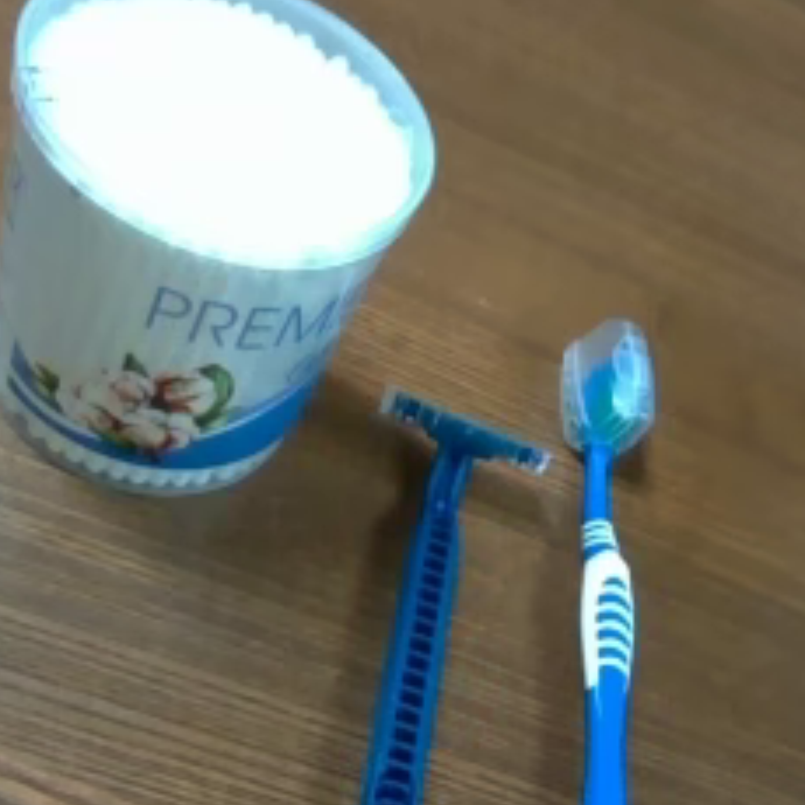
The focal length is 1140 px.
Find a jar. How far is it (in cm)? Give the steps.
Location: (194, 222)
Endpoints: (3, 207), (386, 250)
Size in pixels = sqrt((386 - 3)**2 + (250 - 207)**2) = 385 px
True size ~ 7.1 cm
Depth = focal length * true size / size in pixels = 1140 * 7.1 / 385 = 21.0 cm
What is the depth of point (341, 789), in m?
0.230
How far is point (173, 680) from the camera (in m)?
0.230
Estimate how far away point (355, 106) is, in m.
0.229
